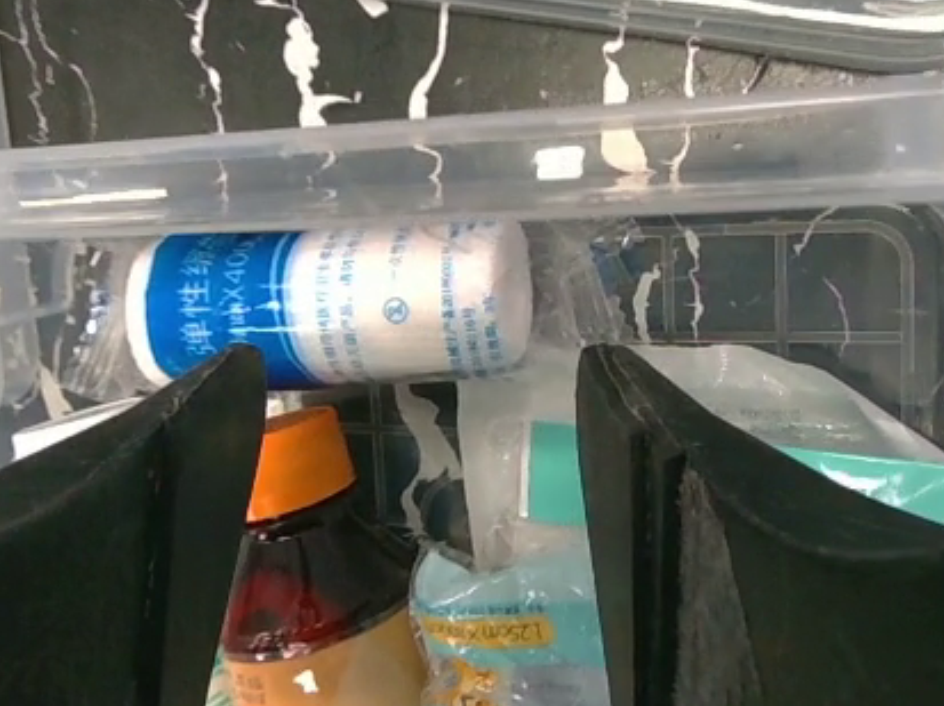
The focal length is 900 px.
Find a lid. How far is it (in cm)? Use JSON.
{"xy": [307, 467], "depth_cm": 17.7}
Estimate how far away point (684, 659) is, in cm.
8.4
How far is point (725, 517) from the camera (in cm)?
7.6
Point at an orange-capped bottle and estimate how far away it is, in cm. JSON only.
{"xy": [325, 672], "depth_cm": 16.8}
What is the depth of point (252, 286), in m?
0.175
